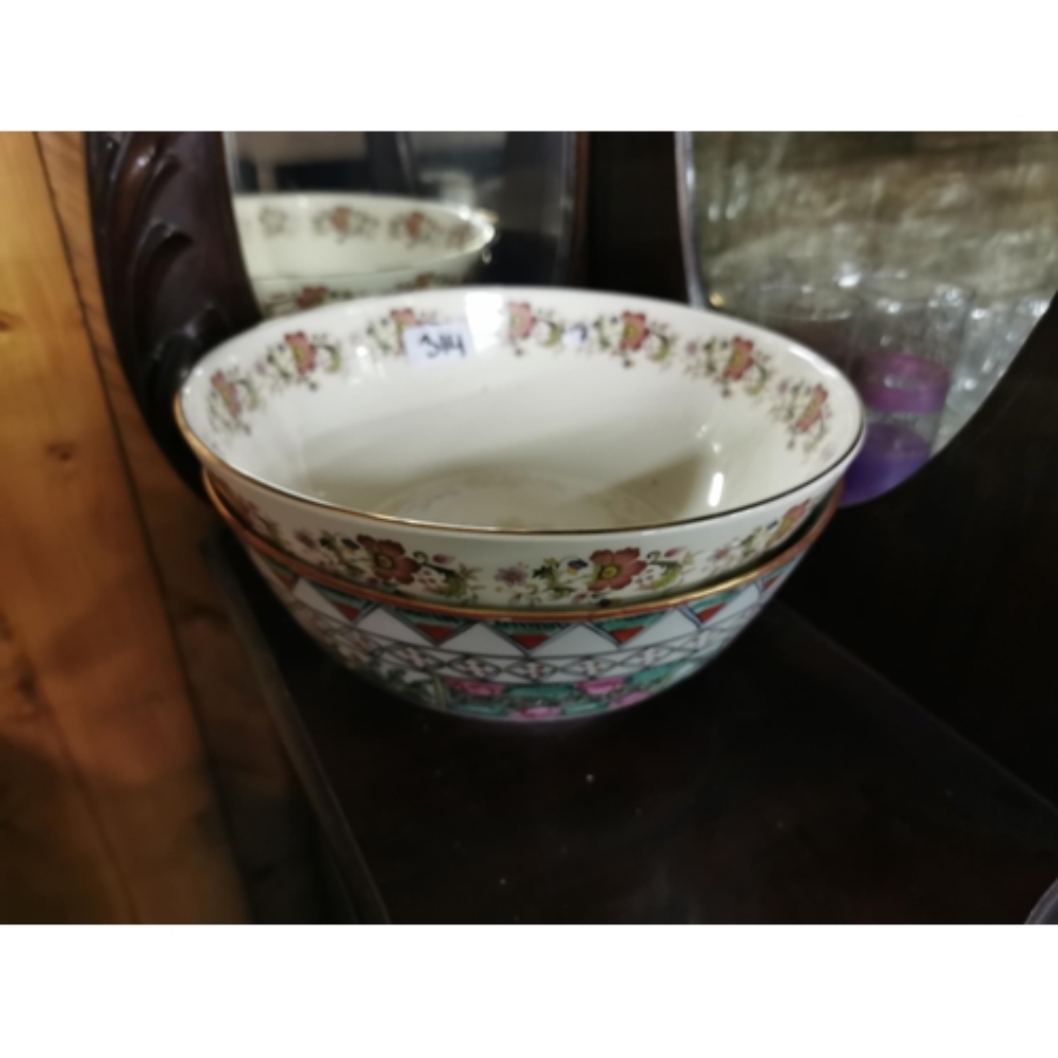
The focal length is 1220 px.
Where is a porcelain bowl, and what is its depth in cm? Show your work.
Location: (519, 441)
Opposite edges: (183, 428), (855, 447)
Size in pixels = sqrt((855 - 183)**2 + (447 - 428)**2) = 672 px
Actual size ~ 27.8 cm
Distance = focal length * actual size / size in pixels = 1220 * 27.8 / 672 = 50.5 cm
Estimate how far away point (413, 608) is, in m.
0.377
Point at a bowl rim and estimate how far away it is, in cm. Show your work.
Location: (485, 527)
Opposite edges: (180, 426), (866, 426)
Size in pixels = 866 - 180 = 686 px
Actual size ~ 22.0 cm
Distance = focal length * actual size / size in pixels = 1220 * 22.0 / 686 = 39.1 cm
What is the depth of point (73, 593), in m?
0.542
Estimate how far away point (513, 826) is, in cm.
41.6
